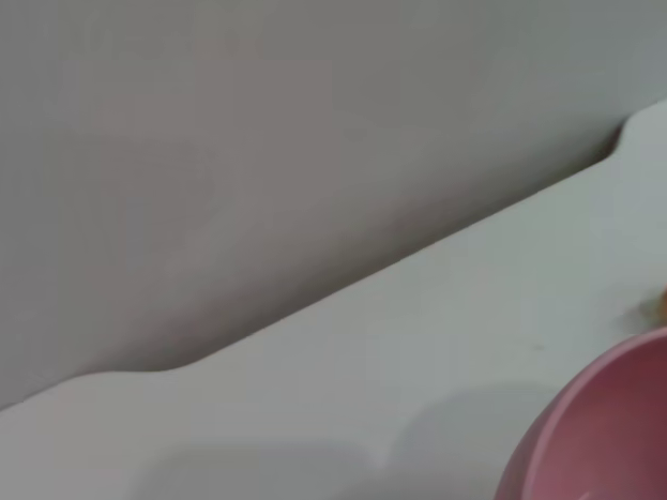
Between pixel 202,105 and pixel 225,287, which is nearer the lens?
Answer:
pixel 202,105
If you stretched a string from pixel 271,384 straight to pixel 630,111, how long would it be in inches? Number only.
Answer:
12.2
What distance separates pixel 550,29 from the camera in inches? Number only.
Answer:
13.5
